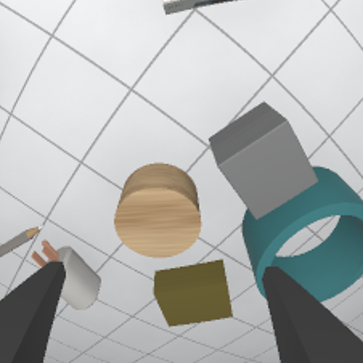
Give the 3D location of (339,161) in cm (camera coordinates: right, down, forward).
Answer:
(11.4, -1.5, 18.6)

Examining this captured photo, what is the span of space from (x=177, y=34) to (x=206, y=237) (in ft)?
0.467

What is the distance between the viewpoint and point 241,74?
15.8 centimetres

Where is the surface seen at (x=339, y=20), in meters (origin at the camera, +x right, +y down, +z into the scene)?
(0.098, -0.099, 0.140)

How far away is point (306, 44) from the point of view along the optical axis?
0.486 feet

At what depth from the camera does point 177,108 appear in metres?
0.167

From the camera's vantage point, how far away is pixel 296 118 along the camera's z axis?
17.1 centimetres

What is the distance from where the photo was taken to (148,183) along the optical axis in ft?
0.525

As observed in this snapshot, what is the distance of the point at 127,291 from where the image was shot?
242 millimetres

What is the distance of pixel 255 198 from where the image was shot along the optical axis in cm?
14.9

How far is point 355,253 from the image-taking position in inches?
7.15

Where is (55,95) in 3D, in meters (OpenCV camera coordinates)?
(-0.077, -0.053, 0.160)

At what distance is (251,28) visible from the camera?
145mm
